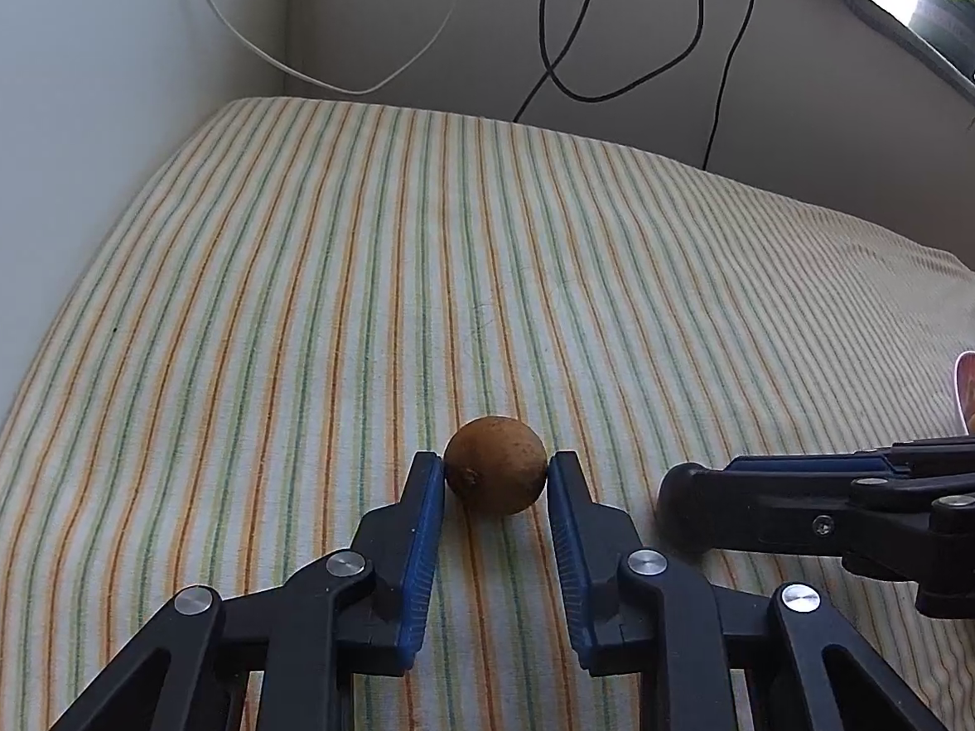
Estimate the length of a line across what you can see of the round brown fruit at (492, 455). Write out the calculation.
Physical size ≈ 2.5 cm
Opposite edges: (478, 417), (514, 514)
Size in the image = √((514 - 478)² + (514 - 417)²) = 103 px
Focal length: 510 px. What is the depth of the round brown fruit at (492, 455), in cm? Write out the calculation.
Depth = focal length × physical size / size in the image = 510 × 2.5 / 103 = 12.4 cm
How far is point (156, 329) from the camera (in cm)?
14.0
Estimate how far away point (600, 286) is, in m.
0.200
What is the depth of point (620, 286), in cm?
20.3
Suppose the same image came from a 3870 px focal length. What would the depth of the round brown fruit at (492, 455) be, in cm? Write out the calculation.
Depth = focal length × physical size / size in the image = 3870 × 2.5 / 103 = 93.9 cm
